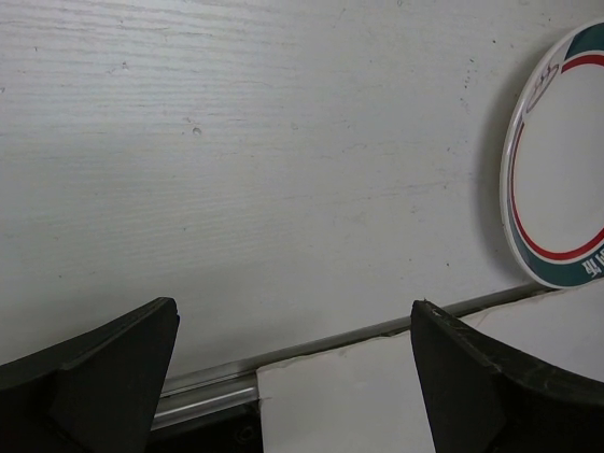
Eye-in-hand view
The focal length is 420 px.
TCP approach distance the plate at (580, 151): 20 centimetres
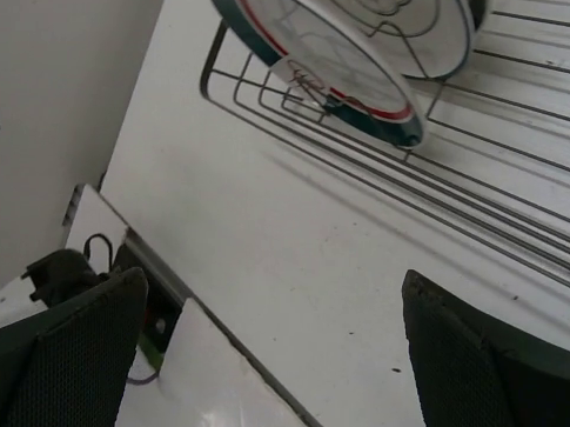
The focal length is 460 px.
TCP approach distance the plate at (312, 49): 26 centimetres
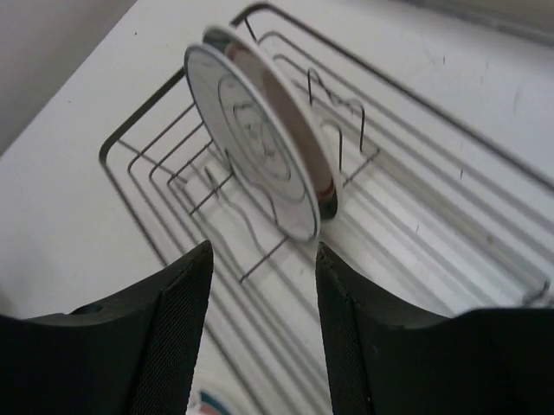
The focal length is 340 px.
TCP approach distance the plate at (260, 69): 14 centimetres
